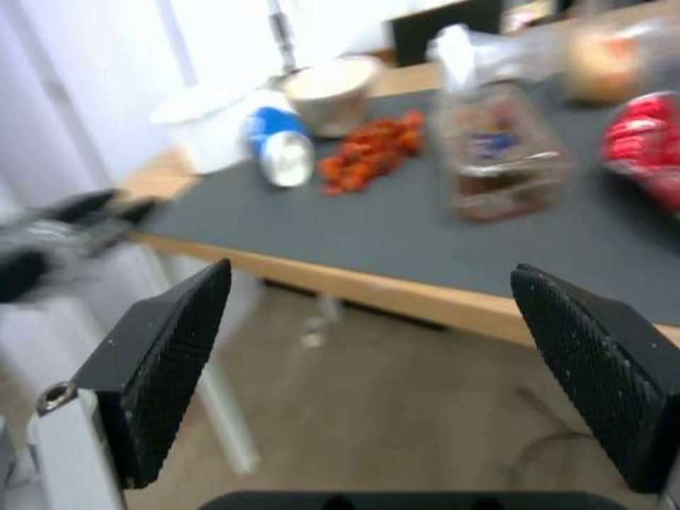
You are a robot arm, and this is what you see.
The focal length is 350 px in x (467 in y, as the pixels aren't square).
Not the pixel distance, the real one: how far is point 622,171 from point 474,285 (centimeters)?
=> Around 13.2 cm, point to point.
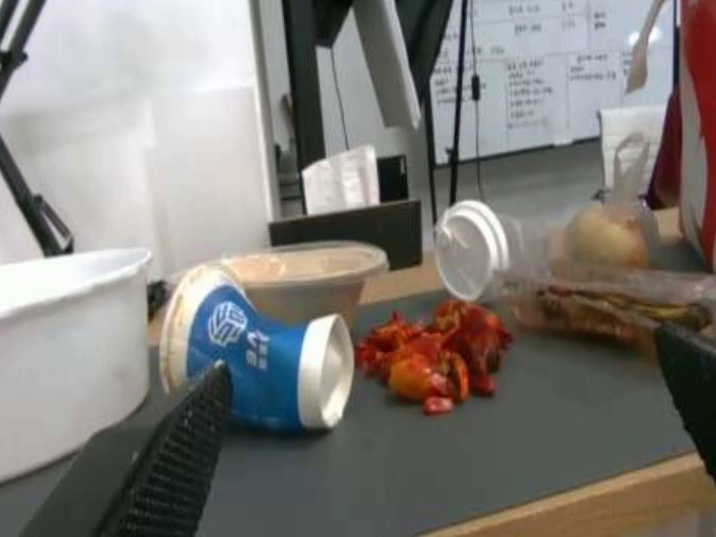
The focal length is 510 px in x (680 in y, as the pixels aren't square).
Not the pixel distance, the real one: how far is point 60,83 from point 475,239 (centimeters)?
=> Around 62.6 cm, point to point.
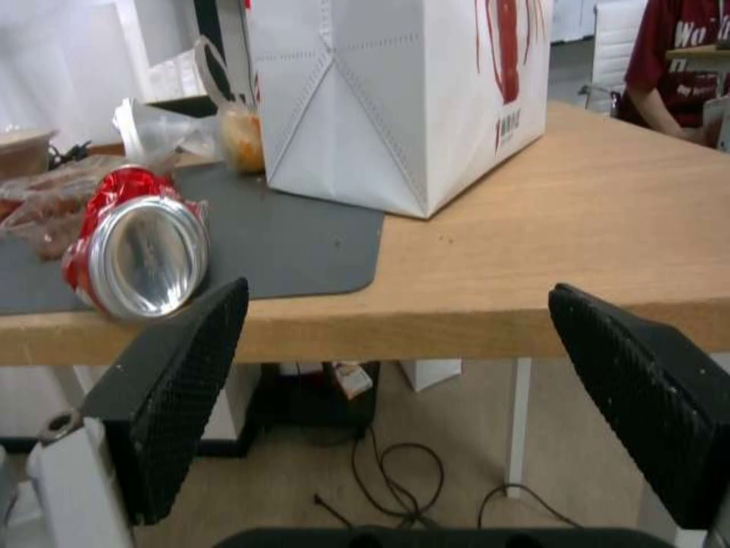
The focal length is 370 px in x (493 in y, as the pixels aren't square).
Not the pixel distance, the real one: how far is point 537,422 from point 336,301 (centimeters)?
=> Around 111.6 cm, point to point.
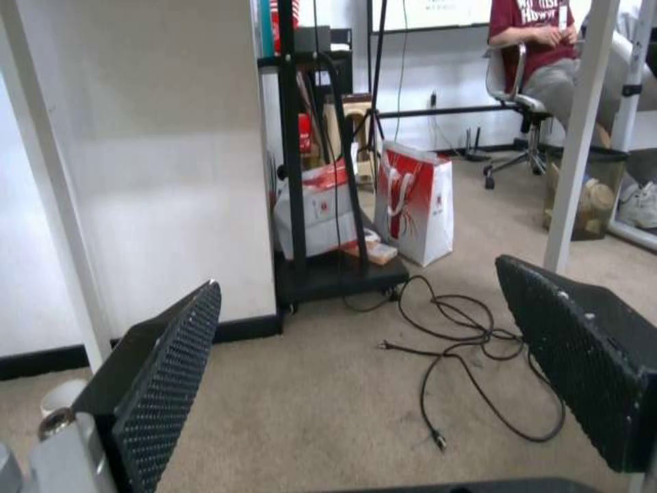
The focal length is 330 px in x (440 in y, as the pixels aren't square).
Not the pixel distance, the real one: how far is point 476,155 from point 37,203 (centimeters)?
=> Around 300.6 cm, point to point.
